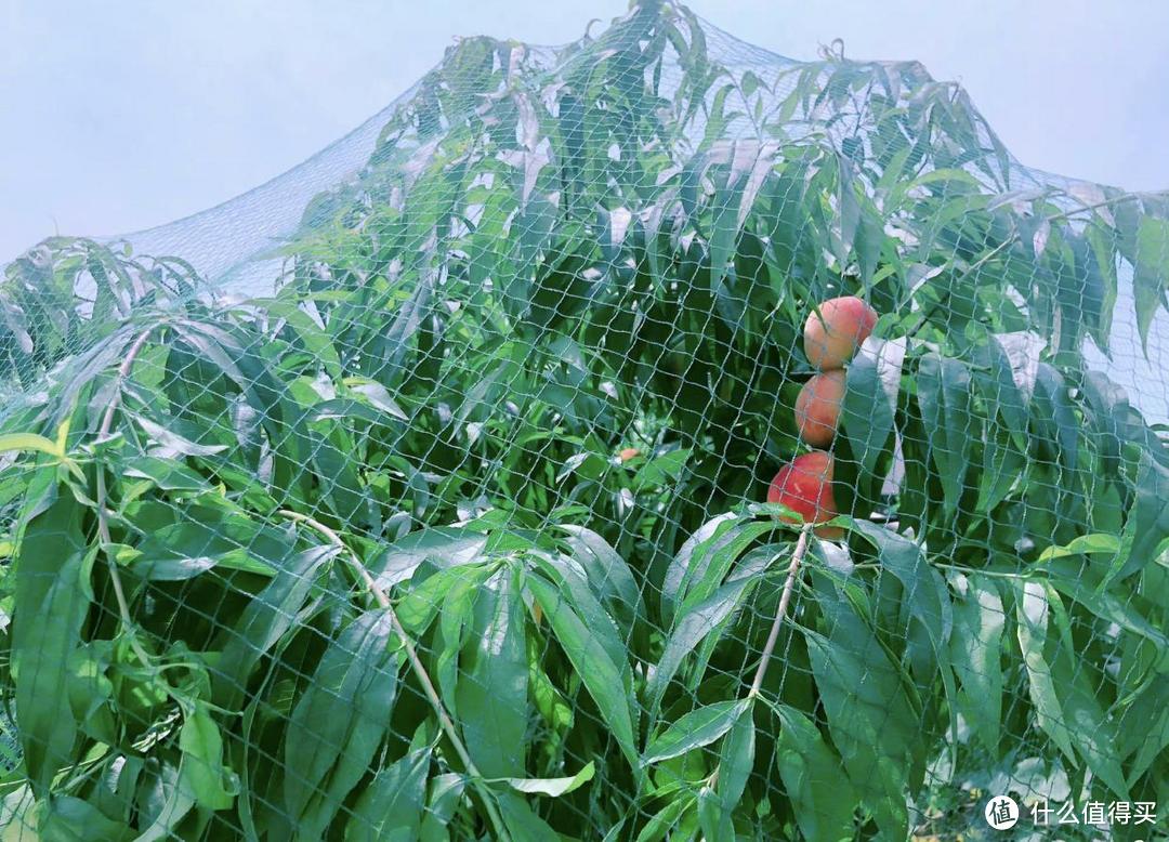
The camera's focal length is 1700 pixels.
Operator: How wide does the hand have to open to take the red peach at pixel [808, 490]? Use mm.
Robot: I'd say 58 millimeters.
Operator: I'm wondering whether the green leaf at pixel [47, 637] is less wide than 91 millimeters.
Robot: yes
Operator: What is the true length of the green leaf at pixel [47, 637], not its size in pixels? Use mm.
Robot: I'd guess 174 millimeters.
